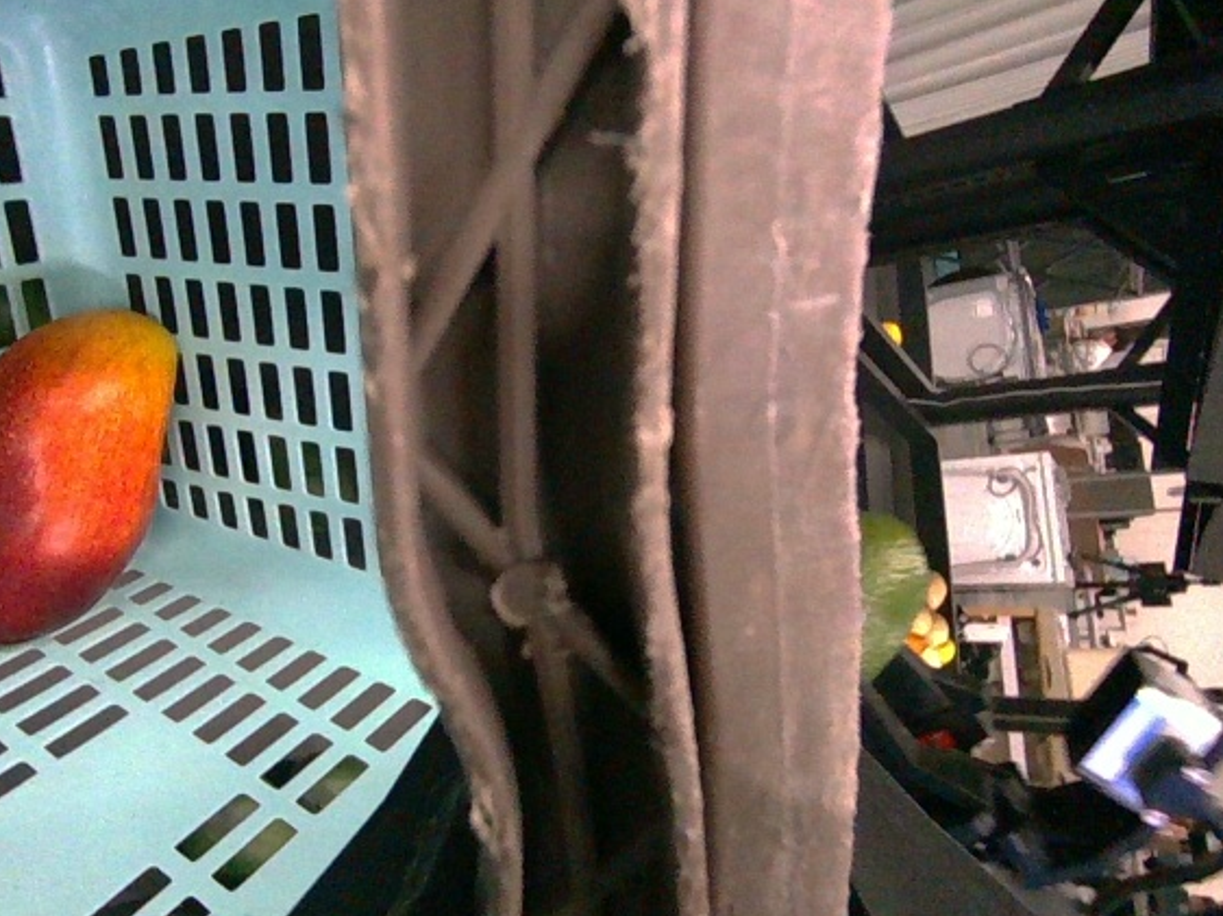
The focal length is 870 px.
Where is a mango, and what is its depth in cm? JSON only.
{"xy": [51, 473], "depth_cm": 27.8}
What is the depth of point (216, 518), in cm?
34.3
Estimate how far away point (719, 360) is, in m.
0.077
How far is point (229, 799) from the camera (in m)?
0.244
